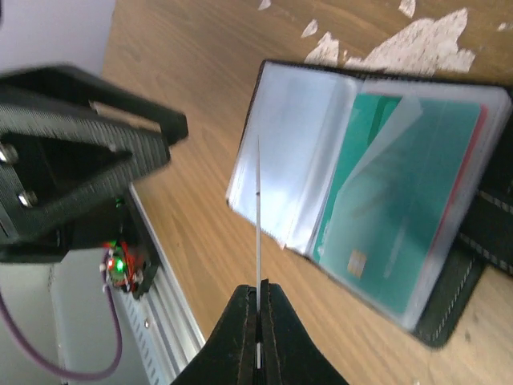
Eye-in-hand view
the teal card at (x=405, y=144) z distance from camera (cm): 12.6
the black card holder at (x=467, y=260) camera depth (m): 0.116
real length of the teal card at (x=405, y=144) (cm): 8.6
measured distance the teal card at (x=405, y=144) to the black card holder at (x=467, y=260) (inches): 1.9
